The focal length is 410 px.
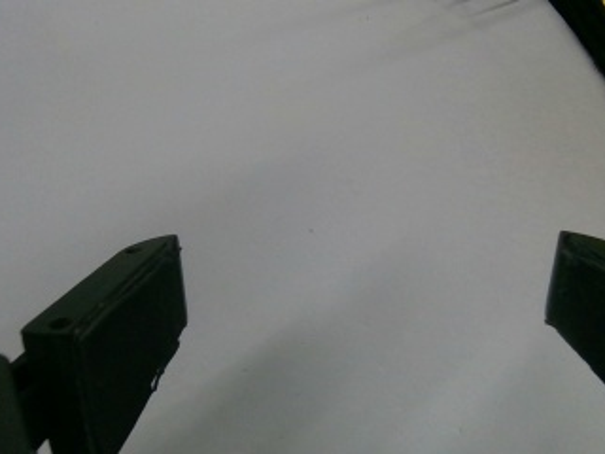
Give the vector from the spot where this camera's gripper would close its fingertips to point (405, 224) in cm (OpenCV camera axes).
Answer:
(2.8, -0.8, 6.1)

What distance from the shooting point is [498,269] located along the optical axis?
0.161 m

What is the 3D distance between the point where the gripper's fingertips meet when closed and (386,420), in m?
0.055

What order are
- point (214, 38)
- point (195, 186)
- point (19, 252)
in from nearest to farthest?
point (19, 252)
point (195, 186)
point (214, 38)

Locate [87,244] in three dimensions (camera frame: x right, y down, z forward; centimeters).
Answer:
(-8.0, 0.7, 15.6)

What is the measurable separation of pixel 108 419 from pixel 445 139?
194mm

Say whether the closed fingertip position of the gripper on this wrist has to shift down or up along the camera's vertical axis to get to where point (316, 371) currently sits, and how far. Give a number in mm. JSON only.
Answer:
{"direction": "down", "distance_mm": 40}

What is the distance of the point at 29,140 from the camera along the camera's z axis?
0.616 ft

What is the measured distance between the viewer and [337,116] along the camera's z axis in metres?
0.215

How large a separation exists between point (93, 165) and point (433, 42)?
0.736ft

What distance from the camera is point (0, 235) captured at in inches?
6.15

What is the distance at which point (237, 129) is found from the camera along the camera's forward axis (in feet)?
0.666

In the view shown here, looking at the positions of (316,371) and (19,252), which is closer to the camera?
(316,371)

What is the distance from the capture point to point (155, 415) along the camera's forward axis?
12.2 cm

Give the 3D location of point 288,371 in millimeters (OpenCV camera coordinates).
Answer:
(-4, 46, 132)

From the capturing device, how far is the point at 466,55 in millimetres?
265

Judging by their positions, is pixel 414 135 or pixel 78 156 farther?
pixel 414 135

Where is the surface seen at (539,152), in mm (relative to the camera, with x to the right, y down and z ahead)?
(125, -39, 209)

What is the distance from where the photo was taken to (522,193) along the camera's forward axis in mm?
189

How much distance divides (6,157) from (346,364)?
0.167 meters

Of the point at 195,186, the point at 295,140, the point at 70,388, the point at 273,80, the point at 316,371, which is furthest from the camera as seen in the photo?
the point at 273,80

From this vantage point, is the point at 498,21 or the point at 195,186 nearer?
the point at 195,186

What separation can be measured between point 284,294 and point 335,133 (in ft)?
0.311

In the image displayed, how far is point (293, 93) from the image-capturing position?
0.224 m

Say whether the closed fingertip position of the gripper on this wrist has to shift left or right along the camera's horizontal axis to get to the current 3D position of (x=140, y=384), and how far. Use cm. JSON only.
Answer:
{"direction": "left", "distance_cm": 4.6}

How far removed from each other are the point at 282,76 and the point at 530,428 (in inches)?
7.96

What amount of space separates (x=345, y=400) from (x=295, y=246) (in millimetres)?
60
